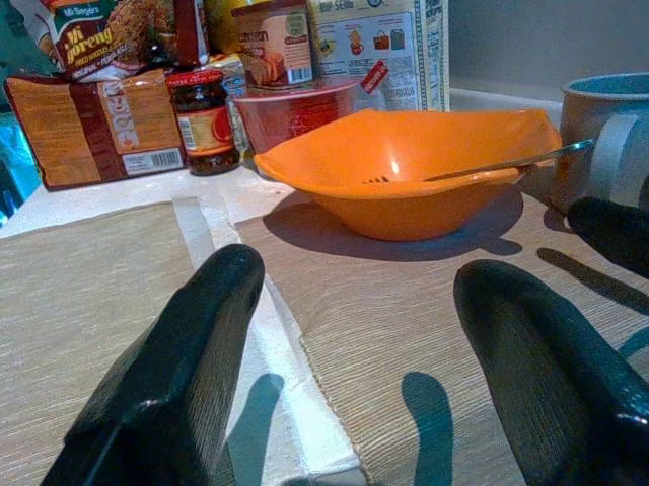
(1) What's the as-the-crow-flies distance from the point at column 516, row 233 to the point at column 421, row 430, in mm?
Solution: 161 millimeters
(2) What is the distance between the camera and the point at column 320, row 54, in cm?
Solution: 48.8 centimeters
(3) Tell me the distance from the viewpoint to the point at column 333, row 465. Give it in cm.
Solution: 14.6 centimeters
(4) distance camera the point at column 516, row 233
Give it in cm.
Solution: 26.6 centimeters
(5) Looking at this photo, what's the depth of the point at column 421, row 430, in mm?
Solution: 153 millimeters
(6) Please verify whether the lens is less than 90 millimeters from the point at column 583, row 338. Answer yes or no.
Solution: Yes
